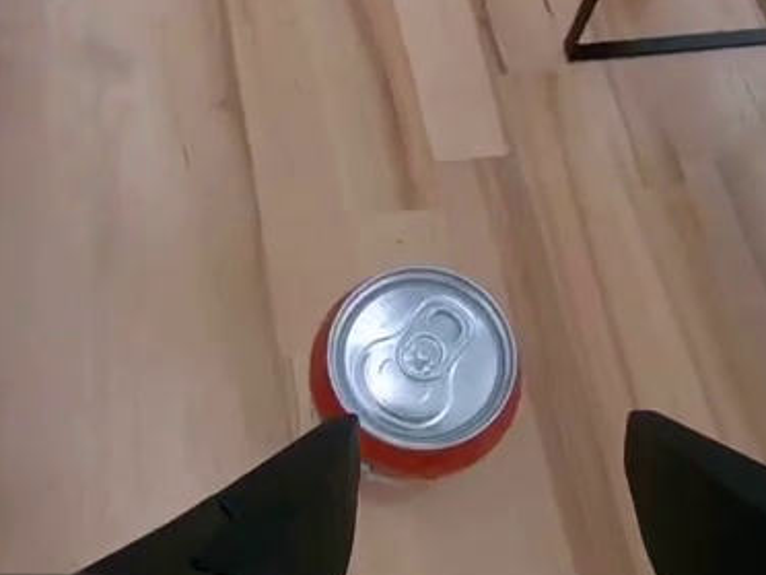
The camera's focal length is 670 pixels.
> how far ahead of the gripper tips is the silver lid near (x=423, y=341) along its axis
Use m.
0.082
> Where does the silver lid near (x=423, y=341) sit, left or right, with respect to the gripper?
left
